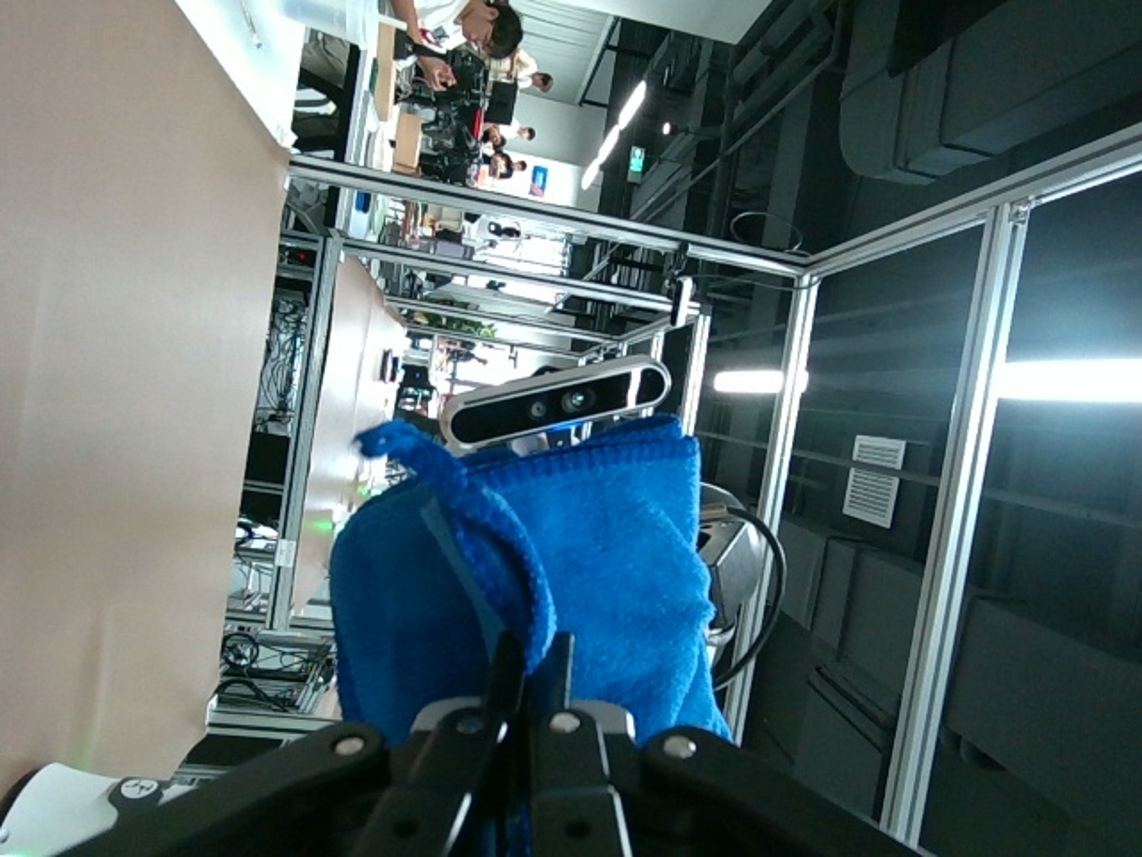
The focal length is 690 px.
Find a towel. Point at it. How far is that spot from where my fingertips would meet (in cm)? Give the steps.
Where the fingertips would meet: at (533, 697), depth ≈ 16.4 cm
Towel: at (573, 540), depth ≈ 17.3 cm
Forward = object depth − fingertip depth = 17.3 − 16.4 = 0.9 cm
Right of the fingertips ≈ 1.0 cm
Down from the fingertips ≈ -3.6 cm
Distance = √(forward² + right² + down²) = √(0.9² + 1.0² + (-3.6)²) = 3.8 cm
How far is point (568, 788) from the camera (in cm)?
9.5
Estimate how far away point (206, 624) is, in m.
1.33
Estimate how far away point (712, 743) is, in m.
0.11
